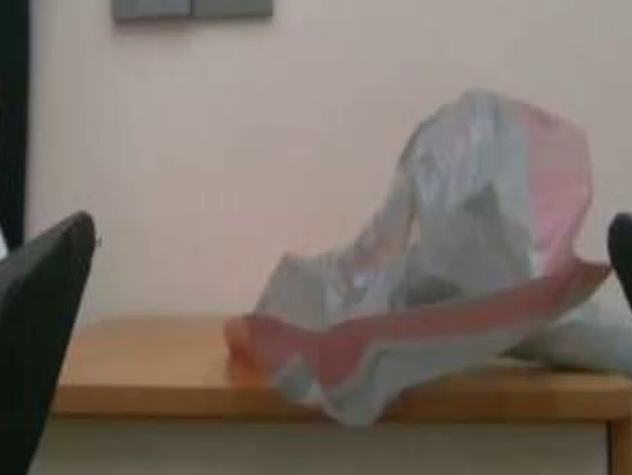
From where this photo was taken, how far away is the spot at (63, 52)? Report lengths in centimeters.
69.4cm.

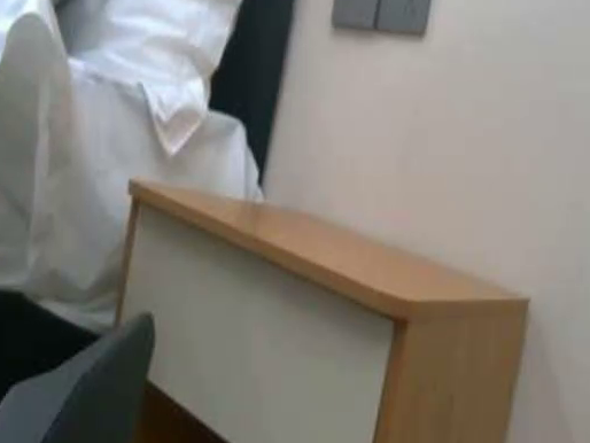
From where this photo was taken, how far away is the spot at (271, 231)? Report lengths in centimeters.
58.9cm.

